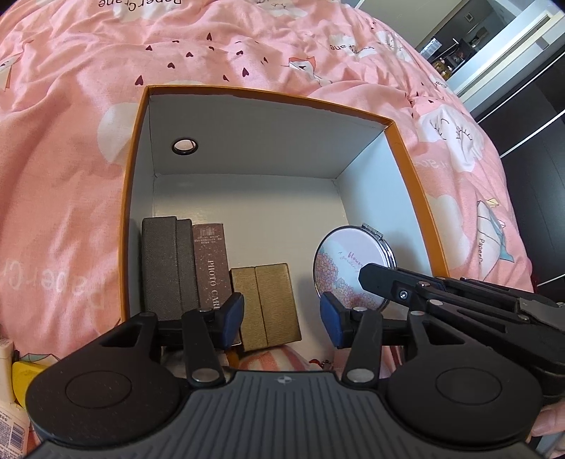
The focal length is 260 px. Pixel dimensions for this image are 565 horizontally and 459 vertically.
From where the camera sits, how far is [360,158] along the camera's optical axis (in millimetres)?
272

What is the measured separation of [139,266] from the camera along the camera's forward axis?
0.142 meters

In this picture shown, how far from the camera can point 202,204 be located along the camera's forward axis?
0.807 feet

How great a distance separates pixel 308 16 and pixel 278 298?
740 mm

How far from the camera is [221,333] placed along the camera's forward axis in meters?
0.093

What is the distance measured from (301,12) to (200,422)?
0.825 m

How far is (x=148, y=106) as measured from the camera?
0.501 feet

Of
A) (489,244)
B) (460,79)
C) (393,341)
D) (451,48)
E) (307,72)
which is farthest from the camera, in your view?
(451,48)

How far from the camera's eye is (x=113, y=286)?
183 millimetres

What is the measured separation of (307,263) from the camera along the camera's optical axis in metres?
0.269

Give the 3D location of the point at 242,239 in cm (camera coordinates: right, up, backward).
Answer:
(-3.9, -0.2, -25.1)

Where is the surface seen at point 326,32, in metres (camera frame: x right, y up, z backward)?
(0.107, 0.512, -0.510)

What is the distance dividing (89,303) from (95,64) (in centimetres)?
26.6

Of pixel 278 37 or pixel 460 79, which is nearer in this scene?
pixel 278 37

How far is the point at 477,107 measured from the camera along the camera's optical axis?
140.0 centimetres

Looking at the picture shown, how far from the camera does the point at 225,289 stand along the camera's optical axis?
17.7cm

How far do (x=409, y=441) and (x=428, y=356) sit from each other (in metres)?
0.031

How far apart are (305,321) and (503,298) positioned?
17.6cm

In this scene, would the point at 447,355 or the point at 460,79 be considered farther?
the point at 460,79

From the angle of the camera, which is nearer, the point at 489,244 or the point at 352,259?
the point at 352,259

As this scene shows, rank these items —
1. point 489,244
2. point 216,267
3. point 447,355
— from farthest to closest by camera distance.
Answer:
point 489,244
point 216,267
point 447,355

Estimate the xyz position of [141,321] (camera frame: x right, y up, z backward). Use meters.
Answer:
(-0.051, -0.031, -0.083)

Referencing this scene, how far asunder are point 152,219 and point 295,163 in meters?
0.165
